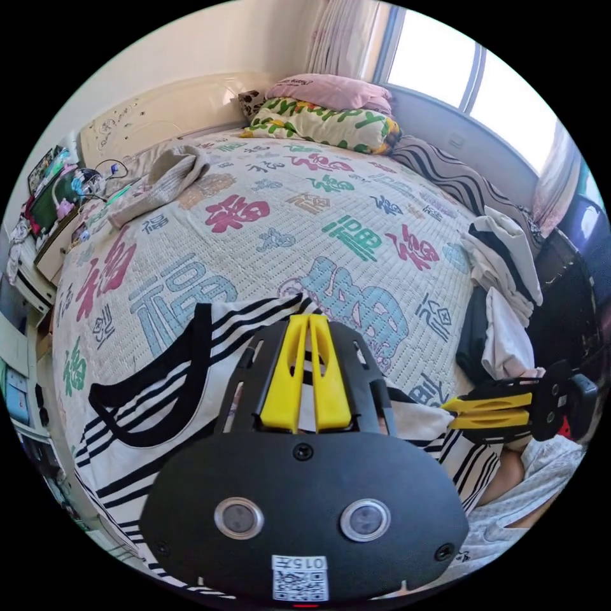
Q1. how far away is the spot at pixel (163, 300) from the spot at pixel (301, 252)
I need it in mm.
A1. 220 mm

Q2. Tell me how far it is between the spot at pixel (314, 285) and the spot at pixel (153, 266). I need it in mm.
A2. 277 mm

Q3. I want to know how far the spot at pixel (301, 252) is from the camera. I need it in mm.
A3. 272 mm

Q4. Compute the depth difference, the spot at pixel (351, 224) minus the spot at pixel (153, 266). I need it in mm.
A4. 93 mm

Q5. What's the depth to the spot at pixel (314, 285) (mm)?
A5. 246 mm

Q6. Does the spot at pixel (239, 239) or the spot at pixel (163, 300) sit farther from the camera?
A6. The spot at pixel (239, 239)

